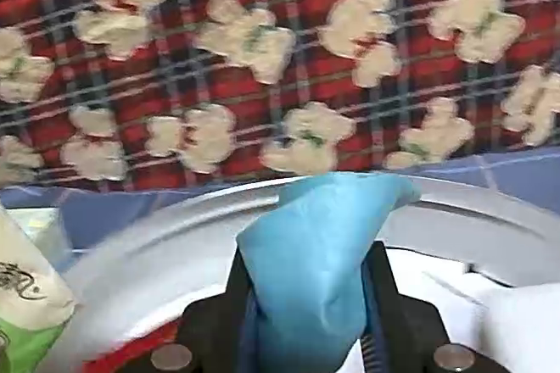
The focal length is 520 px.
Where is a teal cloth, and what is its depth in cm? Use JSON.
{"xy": [306, 248], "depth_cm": 9.5}
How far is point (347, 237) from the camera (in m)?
0.096
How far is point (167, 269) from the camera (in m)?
0.269
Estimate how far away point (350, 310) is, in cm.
9.3
